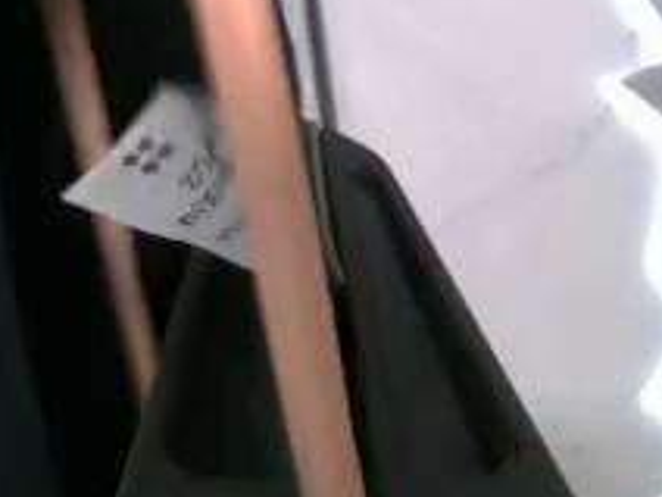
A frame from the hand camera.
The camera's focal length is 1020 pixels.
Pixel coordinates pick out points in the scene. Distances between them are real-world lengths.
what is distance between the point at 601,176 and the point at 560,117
0.10 m
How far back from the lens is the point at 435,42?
1.37 m
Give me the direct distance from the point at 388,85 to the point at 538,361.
0.41 m
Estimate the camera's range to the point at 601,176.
1.45 m
